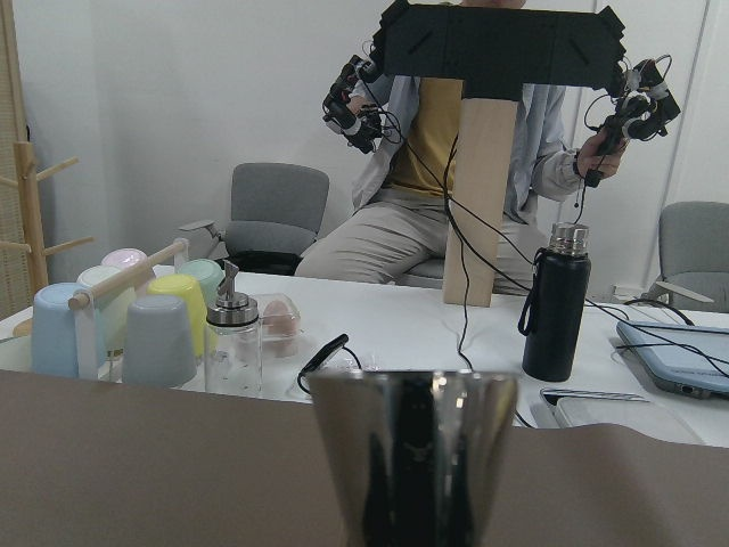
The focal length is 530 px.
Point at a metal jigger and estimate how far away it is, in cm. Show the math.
Position in the image: (414, 439)
Edges: (328, 458), (499, 458)
Apparent span = 499 − 328 = 171 px
Real span ≈ 4.6 cm
Distance = focal length × real span ÷ apparent span = 530 × 4.6 ÷ 171 = 14.3 cm
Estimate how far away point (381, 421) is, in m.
0.132
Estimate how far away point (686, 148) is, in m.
2.183
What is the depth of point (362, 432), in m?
0.134
